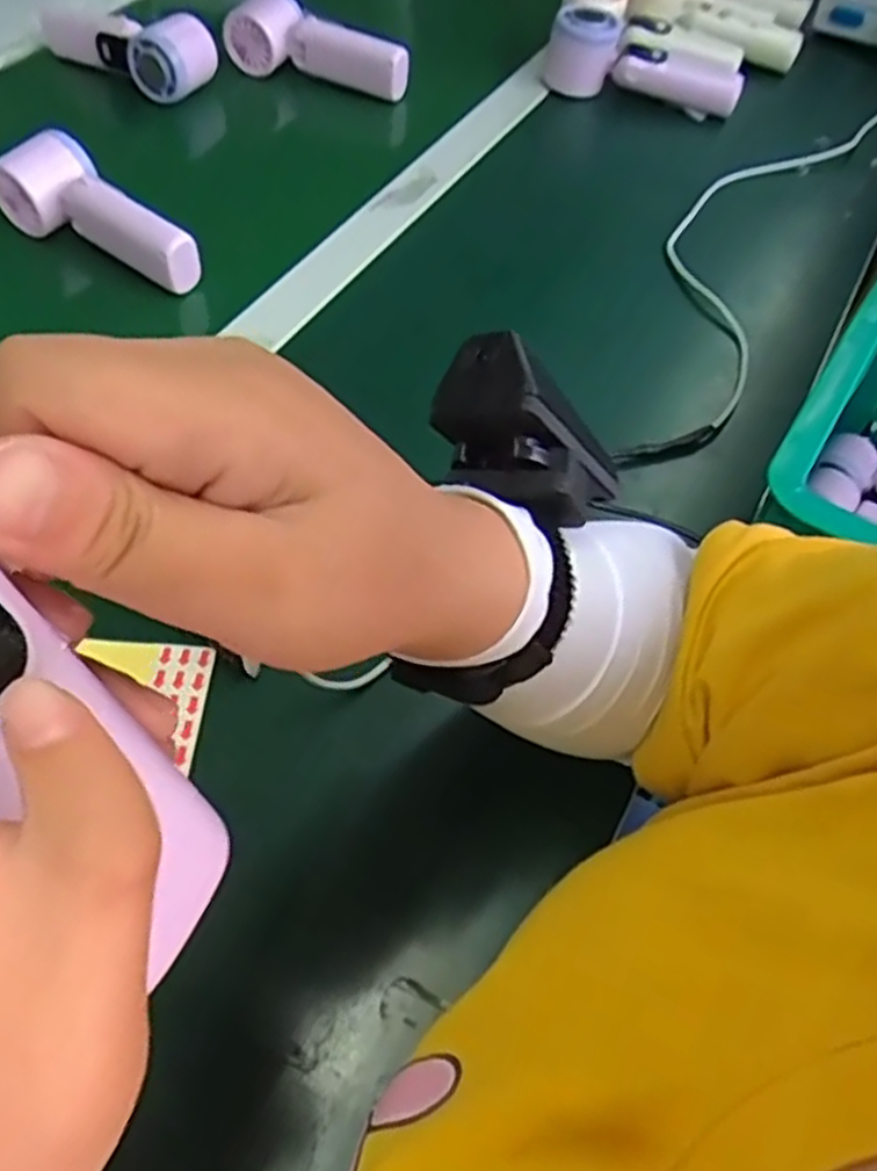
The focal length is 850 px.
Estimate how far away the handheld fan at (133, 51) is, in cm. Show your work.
Endpoints: (46, 45), (218, 54)
Actual size ≈ 15.2 cm
Size in the image = sqrt((218 - 46)^2 + (54 - 45)^2) = 172 px
Depth = focal length * actual size / size in the image = 850 * 15.2 / 172 = 75.1 cm
